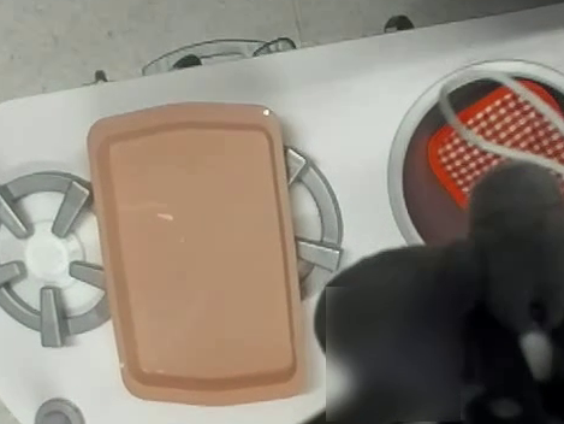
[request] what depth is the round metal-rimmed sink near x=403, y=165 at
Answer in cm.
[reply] It's roughly 64.0 centimeters from the lens.
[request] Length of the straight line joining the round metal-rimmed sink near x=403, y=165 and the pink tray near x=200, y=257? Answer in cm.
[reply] Best guess: 16.6 centimeters.
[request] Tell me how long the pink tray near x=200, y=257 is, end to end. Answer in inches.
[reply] 8.9 inches.
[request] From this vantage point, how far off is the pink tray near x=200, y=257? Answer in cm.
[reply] It's 65.9 centimeters away.
